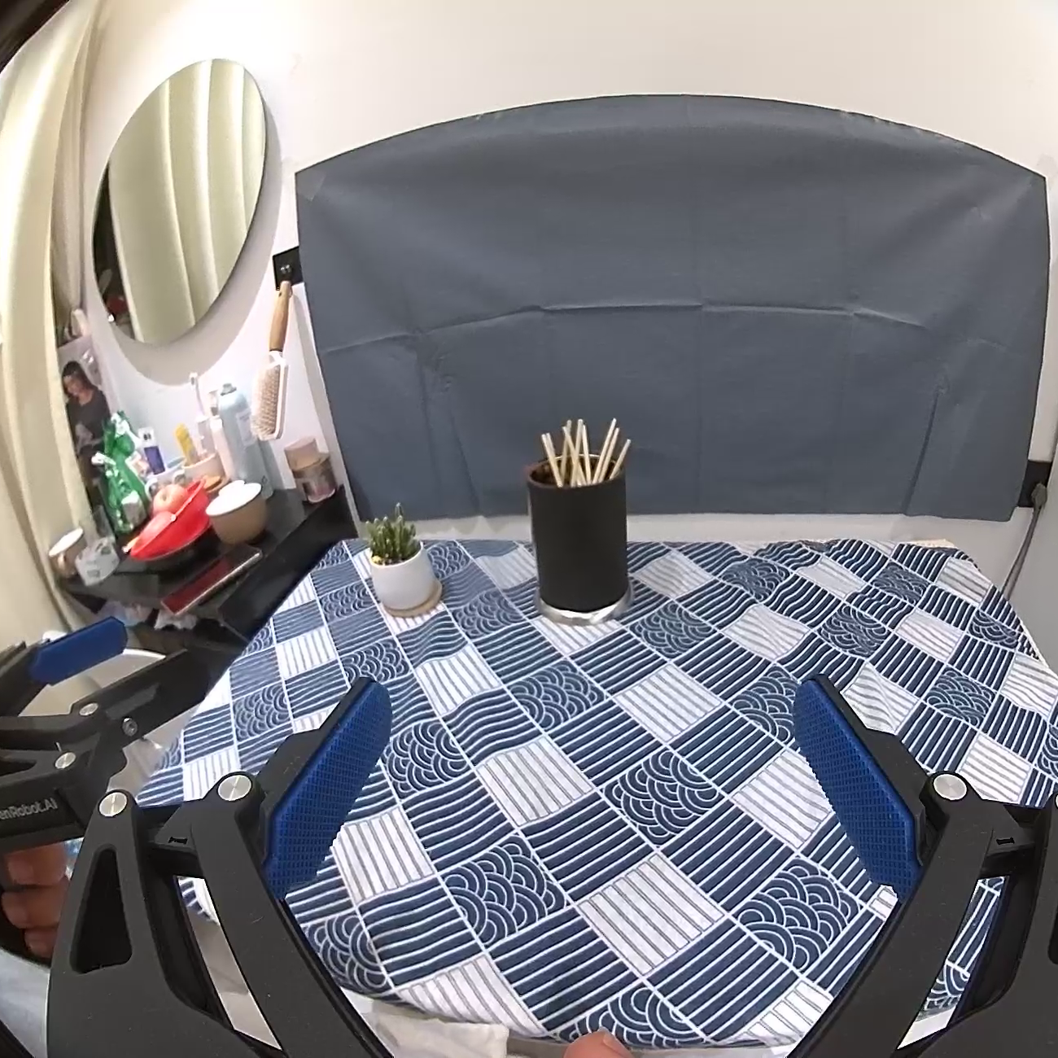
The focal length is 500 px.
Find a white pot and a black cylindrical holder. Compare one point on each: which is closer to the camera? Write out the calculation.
White pot: at (404, 585), depth ≈ 56.5 cm
Black cylindrical holder: at (579, 526), depth ≈ 50.7 cm
Depths: 50.7 < 56.5
Answer: black cylindrical holder
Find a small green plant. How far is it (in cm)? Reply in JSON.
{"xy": [390, 538], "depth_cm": 56.2}
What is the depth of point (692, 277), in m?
0.571
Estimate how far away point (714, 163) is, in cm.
48.6
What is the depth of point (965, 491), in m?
0.650
